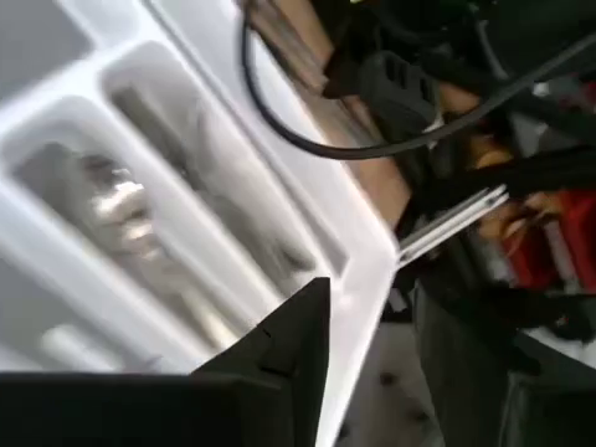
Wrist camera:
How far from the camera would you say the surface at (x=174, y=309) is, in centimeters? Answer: Somewhere near 24.9 cm.
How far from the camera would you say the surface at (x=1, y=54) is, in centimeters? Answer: Somewhere near 21.3 cm.
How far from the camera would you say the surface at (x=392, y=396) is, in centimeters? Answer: Somewhere near 174.8 cm.
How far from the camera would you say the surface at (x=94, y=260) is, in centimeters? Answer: Somewhere near 19.2 cm.
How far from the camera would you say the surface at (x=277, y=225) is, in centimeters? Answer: Somewhere near 30.6 cm.
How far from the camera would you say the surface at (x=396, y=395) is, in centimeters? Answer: Somewhere near 176.5 cm.
